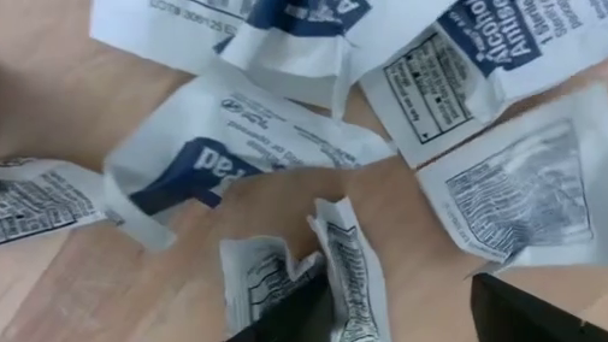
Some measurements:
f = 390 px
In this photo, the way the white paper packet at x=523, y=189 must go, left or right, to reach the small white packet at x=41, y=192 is left.
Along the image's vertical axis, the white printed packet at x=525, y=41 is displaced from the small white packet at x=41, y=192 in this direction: up.
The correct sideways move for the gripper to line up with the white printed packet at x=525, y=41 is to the right.
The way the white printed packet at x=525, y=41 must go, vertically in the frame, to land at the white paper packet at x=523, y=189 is down.
